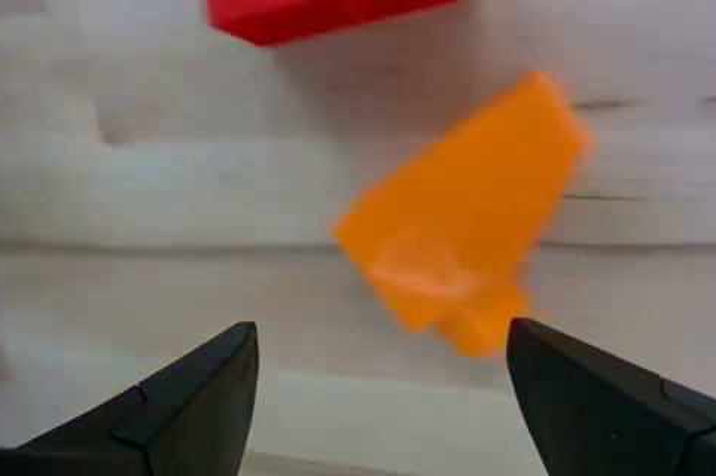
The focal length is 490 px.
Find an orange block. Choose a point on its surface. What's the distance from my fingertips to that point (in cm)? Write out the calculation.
Where the fingertips would meet: at (394, 346), depth ≈ 10.9 cm
Orange block: at (436, 232), depth ≈ 12.1 cm
Ahead = object depth - fingertip depth = 12.1 - 10.9 = 1.2 cm
Right of the fingertips ≈ 1.2 cm
Down from the fingertips ≈ -2.6 cm
Total distance = sqrt(ahead^2 + right^2 + down^2) = sqrt(1.2^2 + 1.2^2 + (-2.6)^2) = 3.1 cm
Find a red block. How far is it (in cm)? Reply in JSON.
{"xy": [268, 23], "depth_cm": 12.2}
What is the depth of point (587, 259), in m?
0.145
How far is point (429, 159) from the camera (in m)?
0.116
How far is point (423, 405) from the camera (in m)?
0.180
